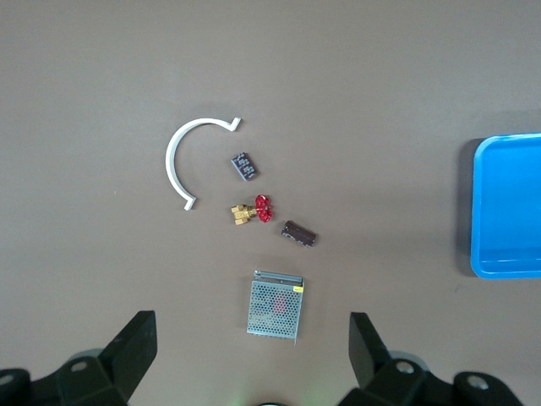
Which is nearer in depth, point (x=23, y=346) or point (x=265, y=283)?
Point (x=265, y=283).
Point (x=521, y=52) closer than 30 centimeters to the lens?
No.
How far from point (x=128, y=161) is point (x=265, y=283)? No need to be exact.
36 centimeters.
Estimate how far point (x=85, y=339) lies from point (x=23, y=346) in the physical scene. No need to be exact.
15 centimeters.
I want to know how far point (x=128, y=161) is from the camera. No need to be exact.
64 centimeters.
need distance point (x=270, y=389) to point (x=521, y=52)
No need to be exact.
81 centimeters.
